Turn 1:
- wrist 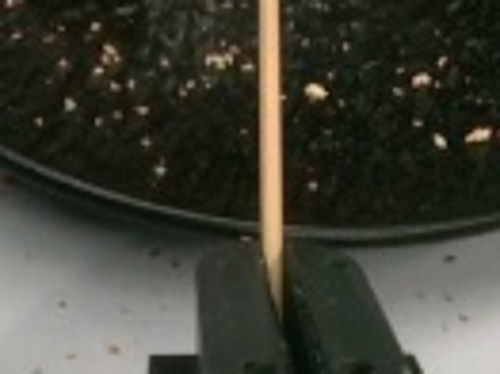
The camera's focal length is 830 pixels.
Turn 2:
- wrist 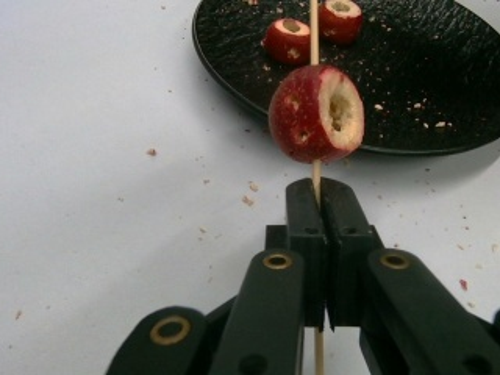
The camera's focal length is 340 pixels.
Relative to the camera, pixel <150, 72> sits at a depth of 8.3 inches.
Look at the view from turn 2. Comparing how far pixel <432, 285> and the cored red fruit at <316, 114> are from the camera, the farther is the cored red fruit at <316, 114>.
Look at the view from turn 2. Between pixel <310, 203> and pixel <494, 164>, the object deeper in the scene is pixel <494, 164>.
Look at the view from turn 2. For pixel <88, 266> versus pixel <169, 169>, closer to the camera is pixel <88, 266>.
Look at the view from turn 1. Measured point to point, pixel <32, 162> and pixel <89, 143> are 0.5 inches apart.
